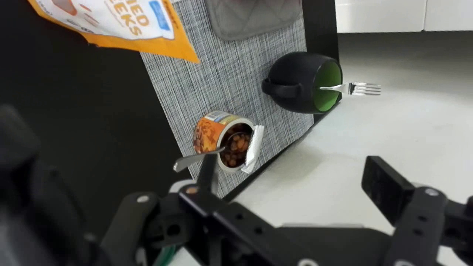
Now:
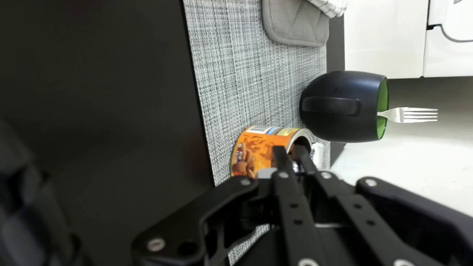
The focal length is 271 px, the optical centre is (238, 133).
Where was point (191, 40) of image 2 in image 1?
[147, 67]
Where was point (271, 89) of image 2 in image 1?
[230, 77]
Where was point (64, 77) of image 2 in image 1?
[69, 114]
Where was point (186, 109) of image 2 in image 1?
[151, 111]
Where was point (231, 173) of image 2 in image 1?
[193, 146]
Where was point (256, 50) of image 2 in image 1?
[210, 53]
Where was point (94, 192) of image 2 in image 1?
[98, 166]
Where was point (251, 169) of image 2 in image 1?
[202, 145]
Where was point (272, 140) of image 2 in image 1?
[215, 127]
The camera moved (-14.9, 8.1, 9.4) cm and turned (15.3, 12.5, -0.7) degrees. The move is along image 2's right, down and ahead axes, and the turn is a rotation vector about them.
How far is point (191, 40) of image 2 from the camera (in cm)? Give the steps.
Match in image 1: (147, 67)
Lens distortion: small
With the camera's turn undone = (147, 67) rotated by (-15.3, -12.5, 0.7) degrees = (79, 136)
Disparity in x = 79 - 191 = -112 px
Pixels from centre = 79 - 238 = -159 px
Depth = (focal length * move right - pixels from centre * move ahead) / disparity = (271 * (-14.9) - (-159) * 9.4) / (-112) = (-4037.9 - (-1494.6)) / (-112) = -2543.3 / (-112) = 22.7 cm
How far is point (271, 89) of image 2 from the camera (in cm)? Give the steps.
Match in image 1: (230, 77)
Lens distortion: small
With the camera's turn undone = (230, 77) rotated by (-15.3, -12.5, 0.7) degrees = (170, 149)
Disparity in x = 170 - 271 = -101 px
Pixels from centre = 170 - 238 = -68 px
Depth = (focal length * move right - pixels from centre * move ahead) / disparity = (271 * (-14.9) - (-68) * 9.4) / (-101) = (-4037.9 - (-639.2)) / (-101) = -3398.7 / (-101) = 33.7 cm
